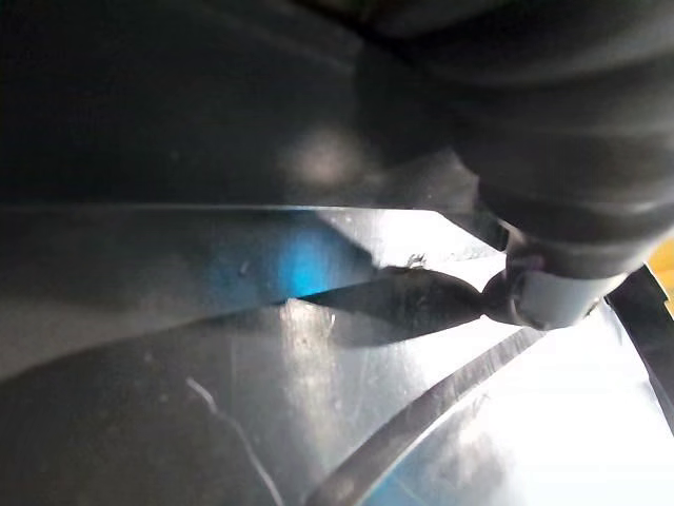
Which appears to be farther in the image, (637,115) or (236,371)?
(236,371)

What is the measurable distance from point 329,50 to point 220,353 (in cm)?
5.6

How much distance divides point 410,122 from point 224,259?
0.150 feet

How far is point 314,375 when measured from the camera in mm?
75

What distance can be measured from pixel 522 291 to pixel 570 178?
3.7cm

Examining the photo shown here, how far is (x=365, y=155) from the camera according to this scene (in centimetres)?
6.7

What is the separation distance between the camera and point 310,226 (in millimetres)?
73

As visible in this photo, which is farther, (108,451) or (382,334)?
(382,334)

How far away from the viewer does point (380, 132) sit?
0.063 meters

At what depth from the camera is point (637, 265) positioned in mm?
67

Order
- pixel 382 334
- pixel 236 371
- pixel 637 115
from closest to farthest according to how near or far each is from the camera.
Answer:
pixel 637 115 < pixel 236 371 < pixel 382 334

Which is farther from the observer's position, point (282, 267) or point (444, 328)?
point (444, 328)

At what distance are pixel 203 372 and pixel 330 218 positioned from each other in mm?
42

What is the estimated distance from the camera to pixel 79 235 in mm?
49

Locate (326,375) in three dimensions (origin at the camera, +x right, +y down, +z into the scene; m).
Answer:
(-0.005, 0.027, 0.077)

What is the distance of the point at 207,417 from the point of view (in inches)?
2.37

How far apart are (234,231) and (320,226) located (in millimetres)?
20

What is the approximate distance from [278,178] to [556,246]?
0.062m

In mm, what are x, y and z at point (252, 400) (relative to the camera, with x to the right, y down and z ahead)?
(-19, 28, 66)

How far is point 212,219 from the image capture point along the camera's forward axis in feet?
0.200

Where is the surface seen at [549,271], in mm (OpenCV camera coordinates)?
(51, 2, 80)

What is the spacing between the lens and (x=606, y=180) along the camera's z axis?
0.052 meters

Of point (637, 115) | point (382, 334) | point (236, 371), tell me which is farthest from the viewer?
point (382, 334)
